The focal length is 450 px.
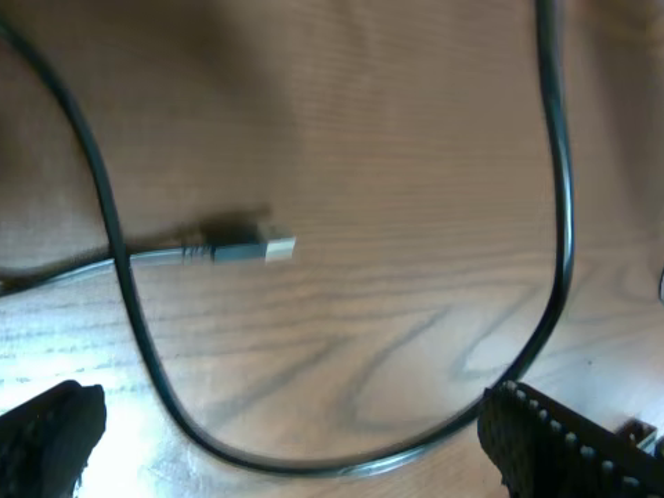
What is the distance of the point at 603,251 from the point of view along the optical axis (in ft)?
1.352

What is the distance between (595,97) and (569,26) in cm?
6.7

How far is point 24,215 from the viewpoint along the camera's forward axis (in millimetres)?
134

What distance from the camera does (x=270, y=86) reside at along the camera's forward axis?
0.181 m

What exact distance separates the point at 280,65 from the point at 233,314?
105mm

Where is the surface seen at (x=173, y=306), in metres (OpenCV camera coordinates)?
(-0.062, 0.022, 0.171)

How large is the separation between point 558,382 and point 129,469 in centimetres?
36.1

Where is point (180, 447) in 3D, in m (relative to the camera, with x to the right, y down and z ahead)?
(-0.064, 0.083, 0.183)

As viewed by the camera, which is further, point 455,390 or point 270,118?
point 455,390

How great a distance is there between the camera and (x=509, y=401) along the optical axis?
95 mm

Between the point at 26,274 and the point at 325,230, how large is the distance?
0.122m

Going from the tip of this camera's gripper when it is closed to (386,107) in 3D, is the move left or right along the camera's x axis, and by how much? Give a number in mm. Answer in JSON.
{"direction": "right", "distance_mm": 35}

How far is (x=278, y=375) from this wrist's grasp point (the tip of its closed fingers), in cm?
11.8

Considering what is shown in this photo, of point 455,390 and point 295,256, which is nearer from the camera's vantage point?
point 295,256

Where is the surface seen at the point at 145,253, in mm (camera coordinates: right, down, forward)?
(-68, 2, 160)

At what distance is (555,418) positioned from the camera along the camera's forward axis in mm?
80

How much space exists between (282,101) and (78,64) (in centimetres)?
7.8

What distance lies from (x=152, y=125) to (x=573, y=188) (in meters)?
0.319

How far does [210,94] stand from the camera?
0.543ft

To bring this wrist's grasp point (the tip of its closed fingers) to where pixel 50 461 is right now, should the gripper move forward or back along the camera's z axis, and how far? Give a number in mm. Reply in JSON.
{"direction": "back", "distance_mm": 18}

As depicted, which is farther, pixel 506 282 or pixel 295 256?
pixel 506 282

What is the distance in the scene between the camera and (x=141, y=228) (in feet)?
0.517

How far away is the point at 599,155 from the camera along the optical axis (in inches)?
14.74

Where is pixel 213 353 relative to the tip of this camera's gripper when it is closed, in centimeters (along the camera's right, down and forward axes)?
(-4.1, 1.0, 9.1)

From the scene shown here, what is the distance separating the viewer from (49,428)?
7.6 cm

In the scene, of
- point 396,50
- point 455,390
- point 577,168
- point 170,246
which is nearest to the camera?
point 170,246

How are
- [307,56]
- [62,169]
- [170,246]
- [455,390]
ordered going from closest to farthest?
[62,169]
[170,246]
[307,56]
[455,390]
